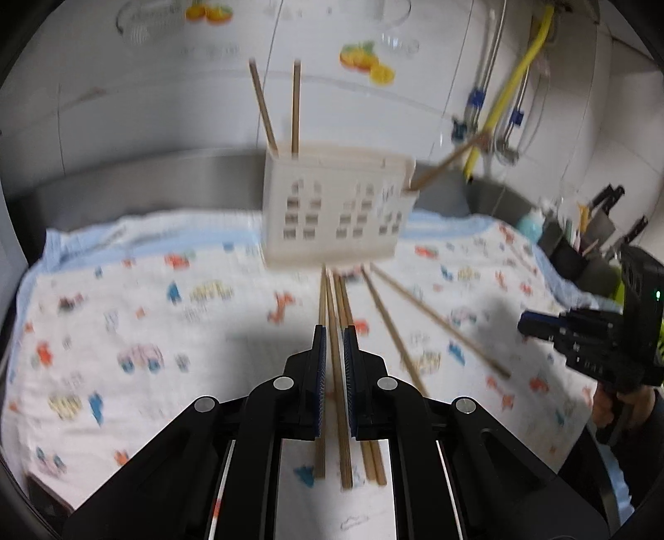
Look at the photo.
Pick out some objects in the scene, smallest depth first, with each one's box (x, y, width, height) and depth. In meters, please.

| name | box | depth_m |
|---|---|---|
| wooden chopstick | [314, 265, 13, 214] | 0.152 |
| wooden chopstick | [333, 272, 44, 209] | 0.153 |
| wooden chopstick | [325, 273, 28, 216] | 0.155 |
| wooden chopstick | [340, 277, 47, 209] | 0.162 |
| wooden chopstick | [404, 132, 86, 60] | 0.215 |
| wooden chopstick | [361, 266, 69, 132] | 0.234 |
| white plastic basket | [262, 144, 157, 123] | 0.266 |
| wooden chopstick | [371, 263, 140, 115] | 0.321 |
| clear plastic bottle | [516, 208, 29, 35] | 0.472 |

